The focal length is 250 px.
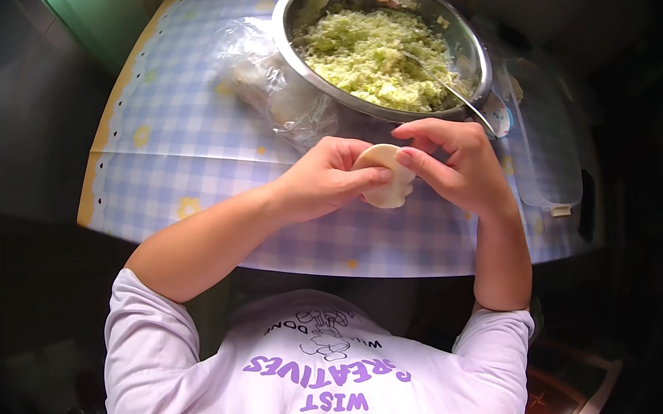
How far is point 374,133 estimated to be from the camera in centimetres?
29.7

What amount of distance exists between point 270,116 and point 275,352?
28.0 cm

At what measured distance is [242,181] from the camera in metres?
0.28

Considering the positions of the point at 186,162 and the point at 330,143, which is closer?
the point at 330,143

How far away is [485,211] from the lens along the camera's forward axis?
0.648 feet

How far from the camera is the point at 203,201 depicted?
0.904 ft

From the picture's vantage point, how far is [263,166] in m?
0.29

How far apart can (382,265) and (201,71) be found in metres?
0.38

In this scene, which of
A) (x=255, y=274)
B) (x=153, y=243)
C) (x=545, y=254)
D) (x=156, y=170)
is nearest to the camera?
(x=153, y=243)

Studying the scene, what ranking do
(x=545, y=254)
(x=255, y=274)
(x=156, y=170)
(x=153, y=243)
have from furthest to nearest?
(x=255, y=274) → (x=545, y=254) → (x=156, y=170) → (x=153, y=243)

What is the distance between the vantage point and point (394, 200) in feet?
0.80

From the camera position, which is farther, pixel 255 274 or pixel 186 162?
pixel 255 274

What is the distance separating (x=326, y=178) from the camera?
0.21 meters

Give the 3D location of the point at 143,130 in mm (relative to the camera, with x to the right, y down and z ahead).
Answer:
(-281, -110, 275)

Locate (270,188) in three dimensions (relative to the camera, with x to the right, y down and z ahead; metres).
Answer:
(-0.056, -0.017, 0.221)

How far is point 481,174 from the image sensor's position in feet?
0.59

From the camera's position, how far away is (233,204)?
0.717 feet

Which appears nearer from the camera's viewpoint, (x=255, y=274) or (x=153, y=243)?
(x=153, y=243)

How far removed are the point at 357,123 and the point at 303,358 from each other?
294 millimetres

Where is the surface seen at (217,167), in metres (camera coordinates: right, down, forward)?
(-0.142, -0.047, 0.280)

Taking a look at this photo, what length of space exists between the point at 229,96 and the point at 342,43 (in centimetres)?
17.5

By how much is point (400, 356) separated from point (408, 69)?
42.8cm

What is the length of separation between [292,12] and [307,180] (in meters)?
0.28
